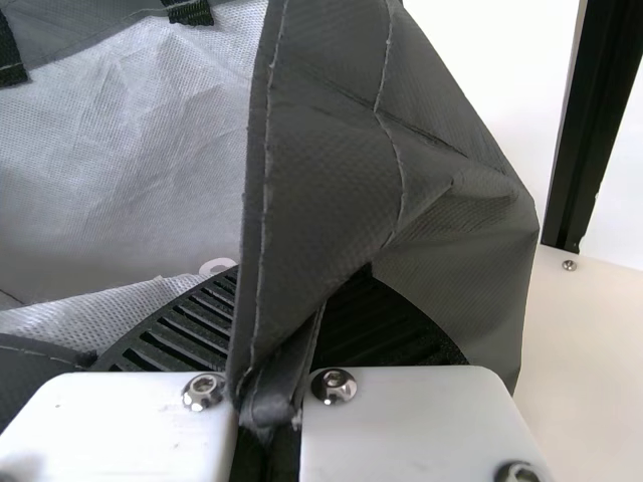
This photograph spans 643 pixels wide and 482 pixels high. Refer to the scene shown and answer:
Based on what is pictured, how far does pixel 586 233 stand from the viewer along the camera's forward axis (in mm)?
412

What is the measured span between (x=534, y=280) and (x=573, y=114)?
0.18 meters

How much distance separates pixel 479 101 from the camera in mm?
371

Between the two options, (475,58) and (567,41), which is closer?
(567,41)

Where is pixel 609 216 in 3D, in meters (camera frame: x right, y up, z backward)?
(0.280, 0.023, -0.381)

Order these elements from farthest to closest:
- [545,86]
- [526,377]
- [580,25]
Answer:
1. [526,377]
2. [545,86]
3. [580,25]

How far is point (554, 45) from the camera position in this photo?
298 mm

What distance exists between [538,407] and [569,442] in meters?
0.03

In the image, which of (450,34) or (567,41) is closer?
(567,41)

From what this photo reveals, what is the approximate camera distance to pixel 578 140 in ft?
1.11

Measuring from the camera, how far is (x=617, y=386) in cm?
34.8

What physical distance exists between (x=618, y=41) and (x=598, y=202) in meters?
0.16

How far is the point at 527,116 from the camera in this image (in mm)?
354

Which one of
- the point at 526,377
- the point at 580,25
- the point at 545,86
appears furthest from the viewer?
the point at 526,377

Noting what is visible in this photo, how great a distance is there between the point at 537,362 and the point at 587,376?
0.136 ft

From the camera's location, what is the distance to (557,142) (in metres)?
0.35

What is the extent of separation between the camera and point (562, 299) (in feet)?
1.35

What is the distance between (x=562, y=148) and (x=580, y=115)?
0.04 metres

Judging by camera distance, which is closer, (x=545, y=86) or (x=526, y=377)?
(x=545, y=86)

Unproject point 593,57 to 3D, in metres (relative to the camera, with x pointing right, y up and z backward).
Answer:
(0.200, 0.135, -0.288)

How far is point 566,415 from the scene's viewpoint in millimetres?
344

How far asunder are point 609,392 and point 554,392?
0.144ft

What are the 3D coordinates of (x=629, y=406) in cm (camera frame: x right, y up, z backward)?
(26.4, -14.3, -33.6)
